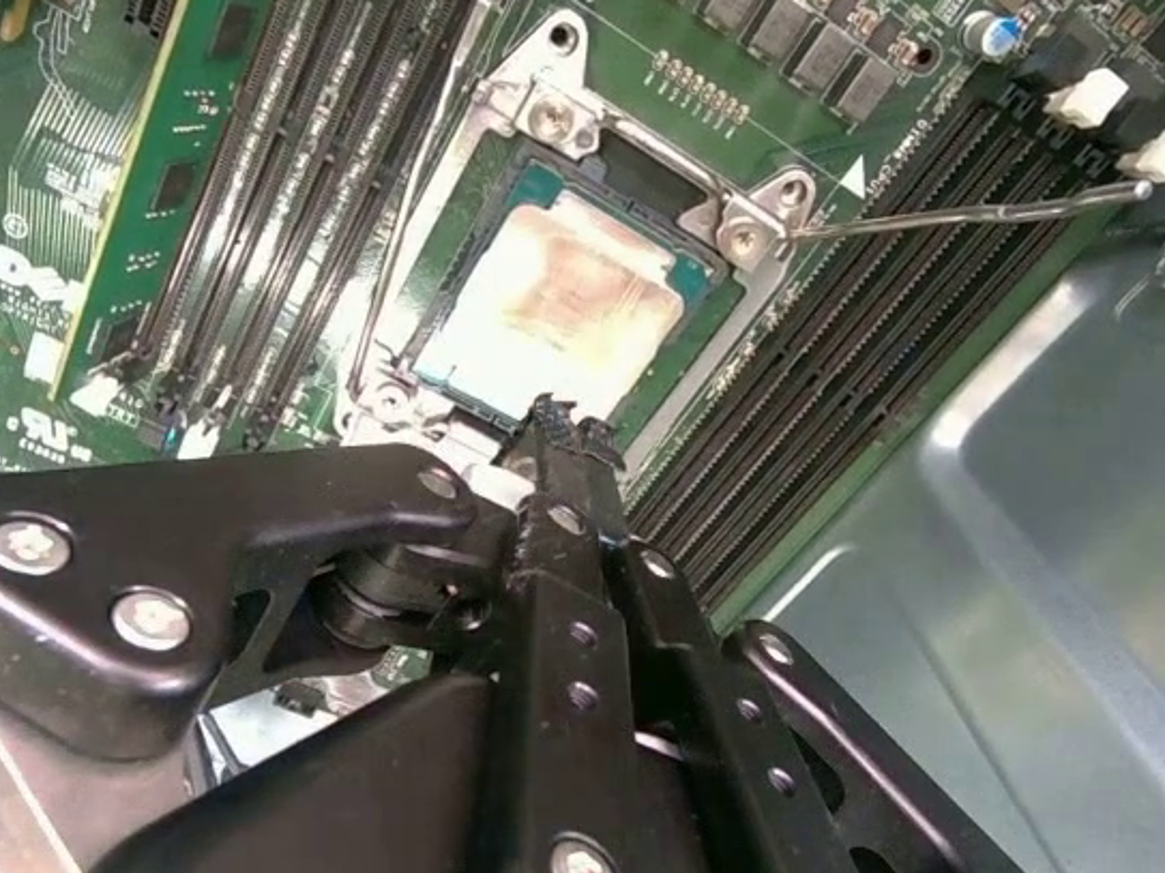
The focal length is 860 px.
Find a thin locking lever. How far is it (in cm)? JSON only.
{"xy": [975, 209], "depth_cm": 17.0}
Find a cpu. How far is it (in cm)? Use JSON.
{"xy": [556, 301], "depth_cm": 17.9}
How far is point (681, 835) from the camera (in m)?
0.081
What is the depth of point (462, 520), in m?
0.112
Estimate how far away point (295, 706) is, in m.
0.263
